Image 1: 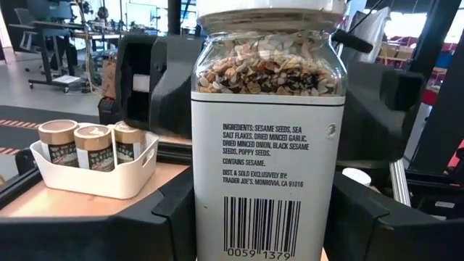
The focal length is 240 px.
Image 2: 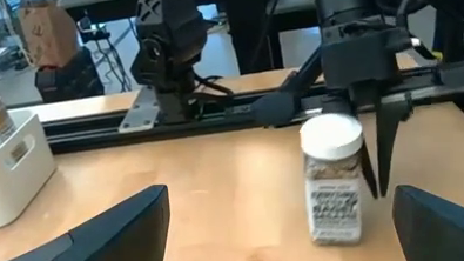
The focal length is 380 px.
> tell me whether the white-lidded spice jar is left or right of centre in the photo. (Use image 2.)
right
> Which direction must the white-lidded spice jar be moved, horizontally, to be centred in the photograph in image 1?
right
